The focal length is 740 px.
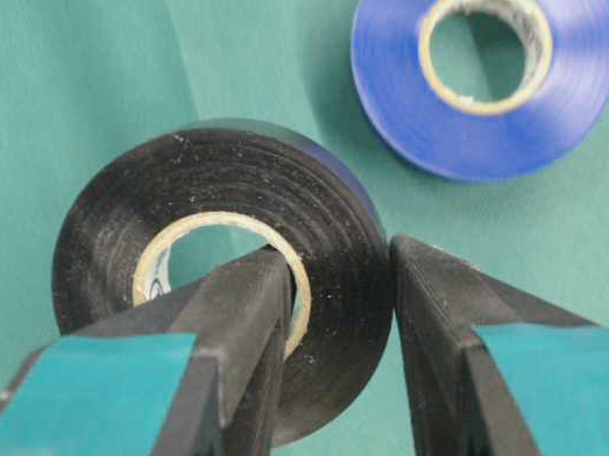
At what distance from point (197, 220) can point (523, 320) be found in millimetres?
64

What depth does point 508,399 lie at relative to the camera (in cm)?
8.0

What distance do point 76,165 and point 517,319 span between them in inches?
6.28

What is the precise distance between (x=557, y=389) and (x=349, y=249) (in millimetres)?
66

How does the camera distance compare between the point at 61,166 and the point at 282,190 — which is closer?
the point at 282,190

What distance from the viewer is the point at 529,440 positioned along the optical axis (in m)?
0.072

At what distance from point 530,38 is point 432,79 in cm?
3.3

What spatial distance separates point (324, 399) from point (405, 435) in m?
0.085

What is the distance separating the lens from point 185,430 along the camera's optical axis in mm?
77

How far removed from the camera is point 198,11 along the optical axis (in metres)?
0.225

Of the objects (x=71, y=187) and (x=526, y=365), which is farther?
(x=71, y=187)

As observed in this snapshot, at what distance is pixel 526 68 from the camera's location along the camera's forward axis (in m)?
0.217

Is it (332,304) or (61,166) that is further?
(61,166)

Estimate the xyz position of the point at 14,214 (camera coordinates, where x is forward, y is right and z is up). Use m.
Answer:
(0.226, -0.088, 0.004)

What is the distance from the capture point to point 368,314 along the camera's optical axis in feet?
0.473

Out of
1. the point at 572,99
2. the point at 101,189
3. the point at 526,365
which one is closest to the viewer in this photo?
the point at 526,365

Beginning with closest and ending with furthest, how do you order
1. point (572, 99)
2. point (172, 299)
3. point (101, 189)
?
point (172, 299) < point (101, 189) < point (572, 99)

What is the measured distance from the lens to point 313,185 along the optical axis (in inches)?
5.40

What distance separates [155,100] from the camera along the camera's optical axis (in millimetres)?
225

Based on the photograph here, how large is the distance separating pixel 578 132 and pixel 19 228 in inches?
6.55

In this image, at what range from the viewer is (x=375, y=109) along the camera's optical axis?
0.207 metres

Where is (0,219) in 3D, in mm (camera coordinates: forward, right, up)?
(226, -92, 3)

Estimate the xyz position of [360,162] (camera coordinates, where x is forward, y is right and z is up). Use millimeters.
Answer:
(225, 17, 20)
